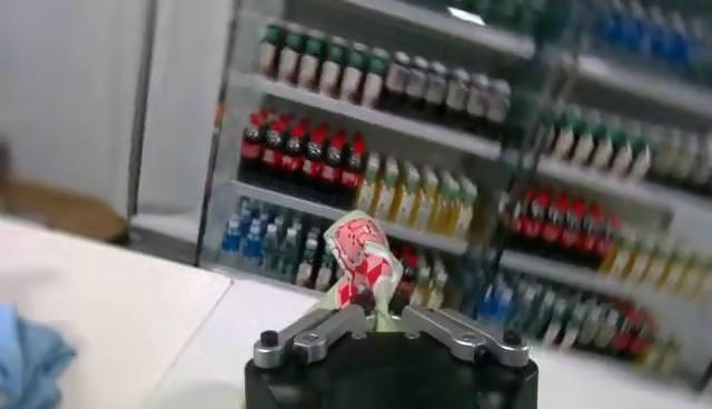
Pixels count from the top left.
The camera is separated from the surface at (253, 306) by 0.55 m.
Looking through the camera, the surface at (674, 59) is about 1.22 m away.
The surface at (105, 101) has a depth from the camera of 1.82 m.
